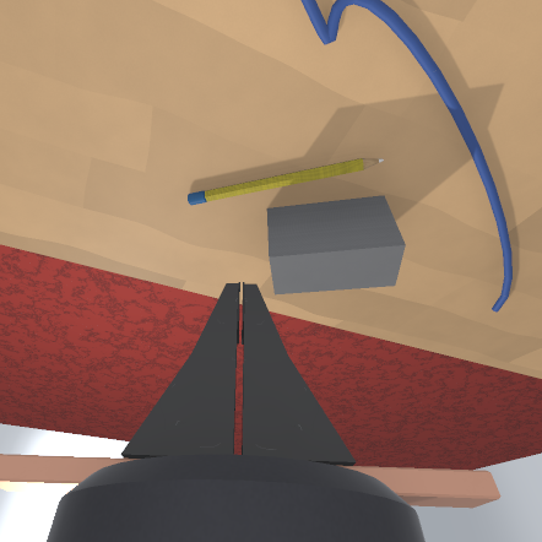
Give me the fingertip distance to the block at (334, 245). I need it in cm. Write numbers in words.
eleven centimetres
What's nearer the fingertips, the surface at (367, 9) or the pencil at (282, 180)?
the pencil at (282, 180)
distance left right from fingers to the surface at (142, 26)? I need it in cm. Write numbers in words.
five centimetres left
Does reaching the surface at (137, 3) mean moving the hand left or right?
left
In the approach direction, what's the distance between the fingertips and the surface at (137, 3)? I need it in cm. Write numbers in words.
twelve centimetres
